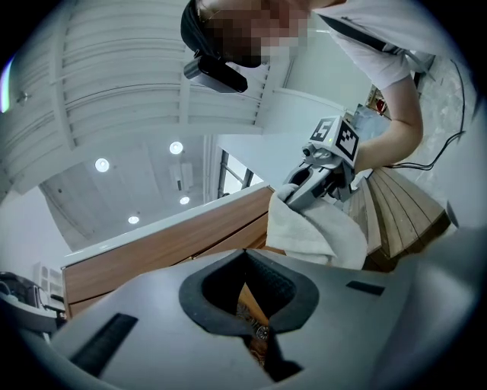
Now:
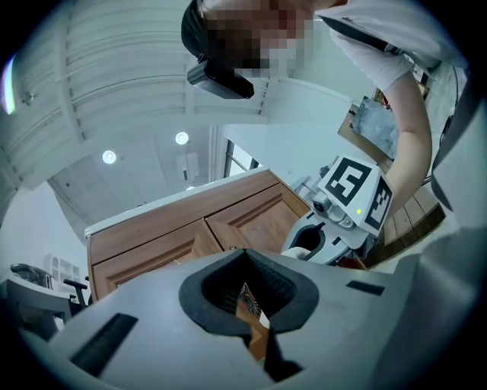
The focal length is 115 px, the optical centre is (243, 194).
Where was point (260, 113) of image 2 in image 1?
[254, 123]
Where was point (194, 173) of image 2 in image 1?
[188, 183]
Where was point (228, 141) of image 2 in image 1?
[223, 151]
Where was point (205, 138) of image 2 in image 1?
[199, 148]
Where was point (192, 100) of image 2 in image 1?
[186, 109]
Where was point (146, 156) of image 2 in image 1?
[140, 165]
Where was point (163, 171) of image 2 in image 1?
[157, 181]
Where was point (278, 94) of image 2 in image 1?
[272, 104]
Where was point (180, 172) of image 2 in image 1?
[174, 182]
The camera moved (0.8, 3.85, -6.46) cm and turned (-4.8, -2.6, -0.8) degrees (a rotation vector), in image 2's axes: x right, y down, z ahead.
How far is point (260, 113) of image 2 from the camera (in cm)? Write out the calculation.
Same point in image 1: (254, 123)
Lens distortion: too large to triangulate
Estimated depth ≈ 289.2 cm
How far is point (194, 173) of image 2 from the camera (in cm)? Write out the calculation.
Same point in image 1: (188, 183)
Lens distortion: small
With the camera's turn undone = (188, 183) rotated by (4.8, 2.6, 0.8) degrees = (194, 173)
Disparity in x = 194 − 194 = 0 px, too small to triangulate
Estimated depth ≈ 615.2 cm
